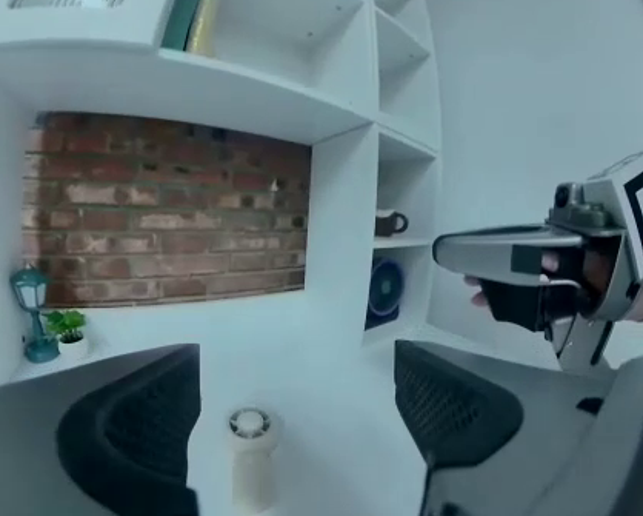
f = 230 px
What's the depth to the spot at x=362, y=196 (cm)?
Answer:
48.7 centimetres
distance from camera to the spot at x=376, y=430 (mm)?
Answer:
332 millimetres
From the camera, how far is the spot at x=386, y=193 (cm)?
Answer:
76.0 centimetres
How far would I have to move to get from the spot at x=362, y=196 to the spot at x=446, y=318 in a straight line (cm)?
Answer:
66.4 centimetres
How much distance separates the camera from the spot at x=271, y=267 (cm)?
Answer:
72.3 centimetres
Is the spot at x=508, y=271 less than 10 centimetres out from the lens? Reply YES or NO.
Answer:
NO
